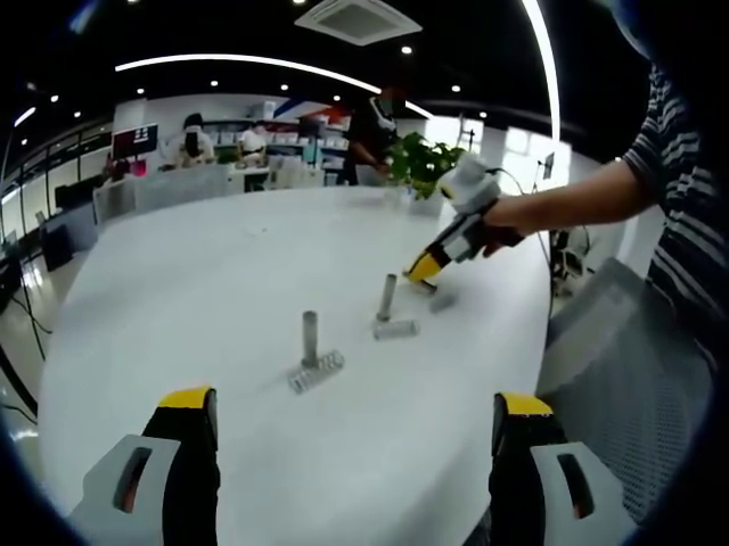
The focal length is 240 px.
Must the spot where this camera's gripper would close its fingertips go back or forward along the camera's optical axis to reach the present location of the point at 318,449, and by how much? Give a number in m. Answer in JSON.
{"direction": "forward", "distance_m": 0.024}

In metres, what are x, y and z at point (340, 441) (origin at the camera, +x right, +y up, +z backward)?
(-0.015, -0.116, -0.148)

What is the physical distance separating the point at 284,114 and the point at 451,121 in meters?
3.466

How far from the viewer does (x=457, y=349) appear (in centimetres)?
25.0

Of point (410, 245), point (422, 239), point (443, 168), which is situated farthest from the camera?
point (443, 168)

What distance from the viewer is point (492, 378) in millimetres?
212

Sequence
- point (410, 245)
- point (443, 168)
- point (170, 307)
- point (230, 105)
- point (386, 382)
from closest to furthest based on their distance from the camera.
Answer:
point (386, 382) → point (170, 307) → point (410, 245) → point (443, 168) → point (230, 105)

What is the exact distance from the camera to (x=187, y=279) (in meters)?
0.307

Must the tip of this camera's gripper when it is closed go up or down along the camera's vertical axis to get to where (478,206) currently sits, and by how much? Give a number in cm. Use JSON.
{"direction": "up", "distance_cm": 15.9}

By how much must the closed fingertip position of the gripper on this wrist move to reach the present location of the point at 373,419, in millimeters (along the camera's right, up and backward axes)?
(6, -50, -53)

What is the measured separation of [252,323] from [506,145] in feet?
16.502

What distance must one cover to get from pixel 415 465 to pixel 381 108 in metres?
1.593

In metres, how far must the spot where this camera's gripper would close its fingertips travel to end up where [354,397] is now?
0.080

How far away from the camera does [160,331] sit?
0.203 meters

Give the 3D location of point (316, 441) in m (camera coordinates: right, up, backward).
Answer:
(-0.033, -0.116, -0.145)

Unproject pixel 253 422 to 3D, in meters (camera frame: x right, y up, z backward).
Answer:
(-0.082, -0.107, -0.149)

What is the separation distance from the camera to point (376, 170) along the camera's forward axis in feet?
4.586

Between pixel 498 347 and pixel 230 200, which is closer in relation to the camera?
pixel 498 347

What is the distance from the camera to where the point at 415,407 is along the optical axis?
180 mm

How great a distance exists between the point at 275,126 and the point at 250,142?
54.59 inches

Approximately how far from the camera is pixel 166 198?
80.8 centimetres

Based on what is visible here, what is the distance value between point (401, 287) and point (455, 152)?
2.285 feet

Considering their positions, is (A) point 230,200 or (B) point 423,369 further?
(A) point 230,200

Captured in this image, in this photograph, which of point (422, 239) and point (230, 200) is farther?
point (230, 200)

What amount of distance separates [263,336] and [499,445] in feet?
0.756

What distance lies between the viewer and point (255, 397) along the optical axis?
16.9 cm

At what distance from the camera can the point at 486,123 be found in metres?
3.467
